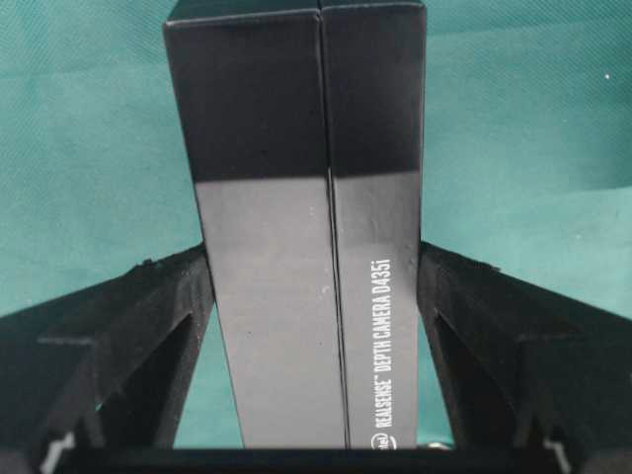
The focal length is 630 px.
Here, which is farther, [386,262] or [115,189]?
[115,189]

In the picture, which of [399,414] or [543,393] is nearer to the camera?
[543,393]

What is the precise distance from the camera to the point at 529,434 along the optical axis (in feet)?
0.311

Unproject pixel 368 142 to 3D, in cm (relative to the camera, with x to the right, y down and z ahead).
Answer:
(1.4, -1.9, 13.5)

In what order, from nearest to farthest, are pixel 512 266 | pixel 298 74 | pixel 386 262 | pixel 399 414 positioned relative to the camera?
pixel 298 74, pixel 386 262, pixel 399 414, pixel 512 266

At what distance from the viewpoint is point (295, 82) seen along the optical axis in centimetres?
12.7

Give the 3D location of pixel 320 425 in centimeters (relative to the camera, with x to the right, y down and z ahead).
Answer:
(0.4, 5.4, 17.7)

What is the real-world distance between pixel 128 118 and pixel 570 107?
0.185 metres

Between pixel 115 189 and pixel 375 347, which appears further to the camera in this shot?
pixel 115 189

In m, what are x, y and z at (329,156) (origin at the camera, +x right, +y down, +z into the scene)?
(0.005, -0.017, 0.136)

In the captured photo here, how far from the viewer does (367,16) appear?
0.120 metres

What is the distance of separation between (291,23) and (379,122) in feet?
0.091

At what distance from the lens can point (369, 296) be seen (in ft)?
0.511

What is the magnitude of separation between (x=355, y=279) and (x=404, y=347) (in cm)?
2.5

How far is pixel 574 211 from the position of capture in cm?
29.6

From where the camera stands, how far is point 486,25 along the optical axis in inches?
9.72

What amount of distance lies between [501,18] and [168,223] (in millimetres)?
163

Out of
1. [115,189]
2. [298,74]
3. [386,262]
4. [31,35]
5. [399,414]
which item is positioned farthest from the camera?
[115,189]

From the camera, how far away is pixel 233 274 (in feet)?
0.496

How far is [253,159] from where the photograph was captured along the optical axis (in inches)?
5.34

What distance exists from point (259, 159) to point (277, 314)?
0.043 metres

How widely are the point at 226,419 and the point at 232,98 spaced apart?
25.1 centimetres

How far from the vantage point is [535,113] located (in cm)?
26.8
